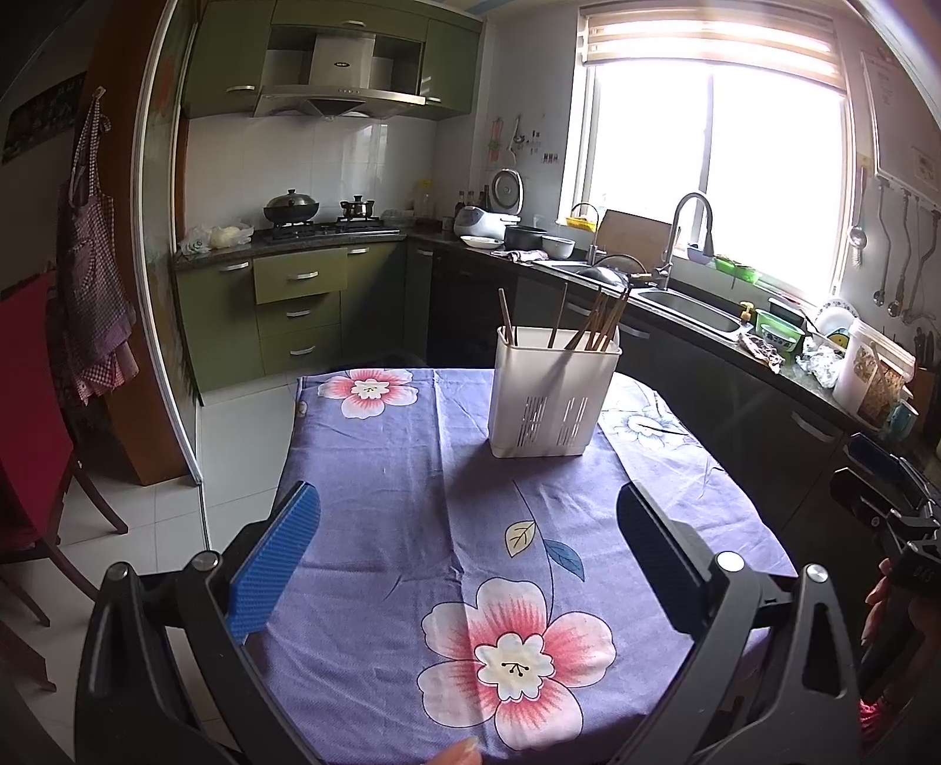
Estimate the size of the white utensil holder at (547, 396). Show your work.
Physical span ≈ 15.8 cm
Edge pixels: (552, 455), (555, 337)
Apparent span = sqrt((555 - 552)^2 + (455 - 337)^2) = 118 px
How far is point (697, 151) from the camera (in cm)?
115.0
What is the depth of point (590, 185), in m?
1.69
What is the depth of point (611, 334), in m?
0.43
